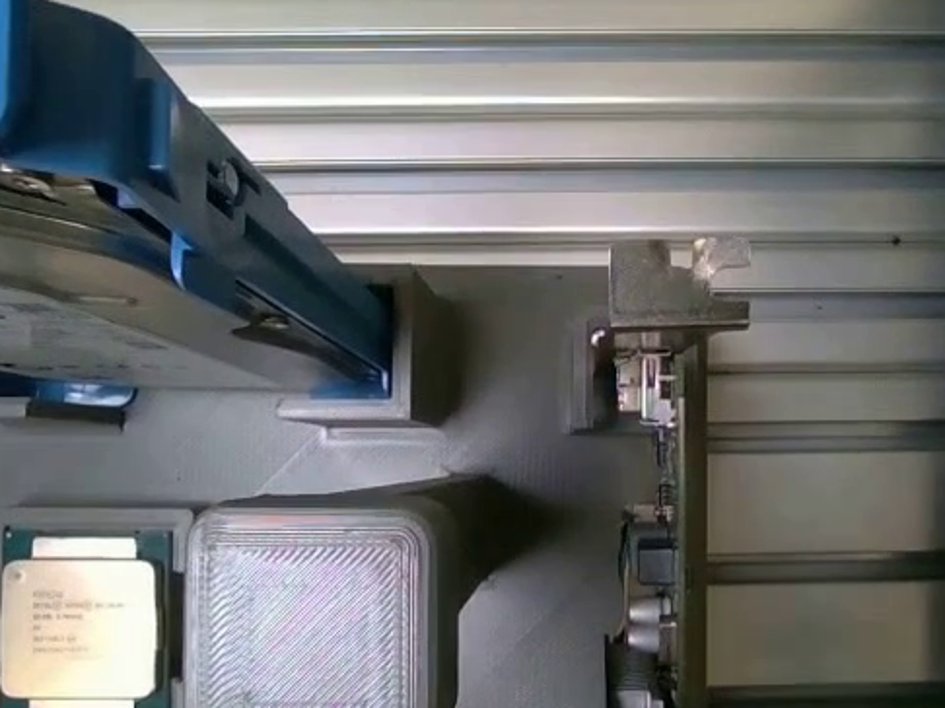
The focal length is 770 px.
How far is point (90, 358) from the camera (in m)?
0.17
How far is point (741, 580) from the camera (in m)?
0.23
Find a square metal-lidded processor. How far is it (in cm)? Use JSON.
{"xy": [78, 619], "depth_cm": 20.7}
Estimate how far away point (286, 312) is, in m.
0.13
